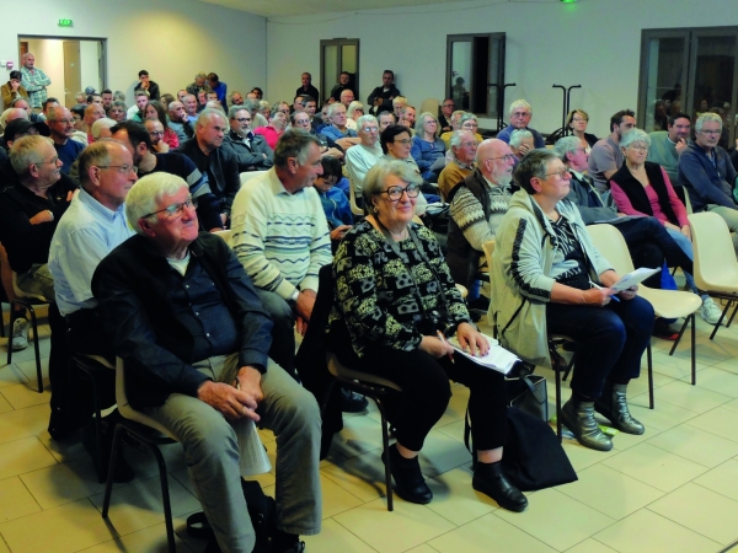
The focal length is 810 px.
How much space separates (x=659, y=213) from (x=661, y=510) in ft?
8.73

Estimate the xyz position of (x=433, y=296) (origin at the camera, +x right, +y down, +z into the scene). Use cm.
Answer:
(23, 7, 282)

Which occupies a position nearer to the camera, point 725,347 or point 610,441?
point 610,441

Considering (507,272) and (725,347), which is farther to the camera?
(725,347)

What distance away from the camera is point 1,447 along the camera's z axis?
3.06 metres

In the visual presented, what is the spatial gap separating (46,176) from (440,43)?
9.72 metres

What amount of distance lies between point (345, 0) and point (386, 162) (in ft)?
37.1

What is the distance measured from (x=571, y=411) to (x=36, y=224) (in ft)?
8.16

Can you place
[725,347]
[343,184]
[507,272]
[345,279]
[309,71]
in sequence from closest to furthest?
[345,279]
[507,272]
[725,347]
[343,184]
[309,71]

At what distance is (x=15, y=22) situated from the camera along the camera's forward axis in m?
13.1

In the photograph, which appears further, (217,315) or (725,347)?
(725,347)

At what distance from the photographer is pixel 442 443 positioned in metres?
3.20

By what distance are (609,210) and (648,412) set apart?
148 centimetres

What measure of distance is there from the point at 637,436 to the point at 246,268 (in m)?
1.74

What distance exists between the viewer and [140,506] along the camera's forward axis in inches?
105

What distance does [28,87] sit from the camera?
40.2 ft

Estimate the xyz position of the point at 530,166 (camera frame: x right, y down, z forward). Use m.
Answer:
(0.65, -0.44, 3.23)

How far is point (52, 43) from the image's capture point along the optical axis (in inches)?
604

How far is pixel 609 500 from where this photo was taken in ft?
9.13

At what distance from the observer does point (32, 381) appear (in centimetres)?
373

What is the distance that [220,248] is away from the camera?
254 cm

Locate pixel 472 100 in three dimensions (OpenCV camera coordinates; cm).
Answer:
(155, -264, 1207)

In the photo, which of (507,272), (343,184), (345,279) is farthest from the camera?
(343,184)
